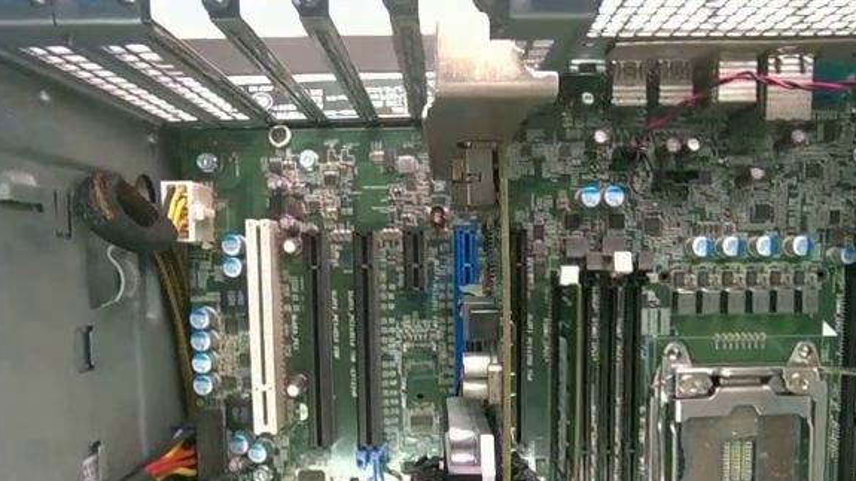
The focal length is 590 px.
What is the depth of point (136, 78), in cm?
17.0
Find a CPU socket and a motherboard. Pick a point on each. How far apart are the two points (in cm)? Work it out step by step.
CPU socket: at (748, 435), depth ≈ 24.7 cm
Motherboard: at (691, 253), depth ≈ 23.8 cm
Offset in the image plane ≈ 8.1 cm
Depth offset = 24.7 − 23.8 = 0.9 cm
Distance = √(offset in the image plane² + depth offset²) = √(8.1² + 0.9²) = 8.1 cm
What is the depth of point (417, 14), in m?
0.134
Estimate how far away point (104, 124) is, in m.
0.197
